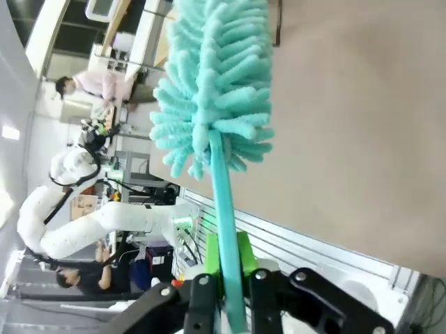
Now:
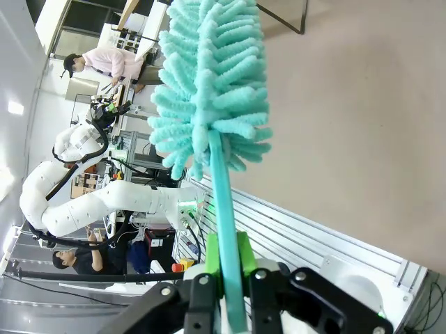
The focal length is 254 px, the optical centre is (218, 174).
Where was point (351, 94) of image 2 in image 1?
[330, 101]
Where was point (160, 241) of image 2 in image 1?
[161, 258]
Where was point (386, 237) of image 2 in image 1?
[373, 242]
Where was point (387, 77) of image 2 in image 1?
[364, 81]
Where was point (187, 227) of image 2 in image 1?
[184, 244]
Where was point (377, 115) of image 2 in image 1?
[356, 121]
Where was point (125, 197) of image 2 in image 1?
[120, 218]
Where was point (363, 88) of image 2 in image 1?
[341, 94]
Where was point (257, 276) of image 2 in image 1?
on the gripper
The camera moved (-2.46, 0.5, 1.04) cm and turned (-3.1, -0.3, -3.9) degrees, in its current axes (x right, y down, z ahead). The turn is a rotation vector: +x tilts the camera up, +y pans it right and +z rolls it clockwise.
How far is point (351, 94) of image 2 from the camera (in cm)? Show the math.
Match in image 1: (330, 101)
Lens distortion: too large to triangulate
Estimated depth ~ 39.7 cm
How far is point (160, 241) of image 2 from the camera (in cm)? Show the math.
Match in image 1: (161, 258)
Lens distortion: too large to triangulate
Estimated depth ~ 200.8 cm
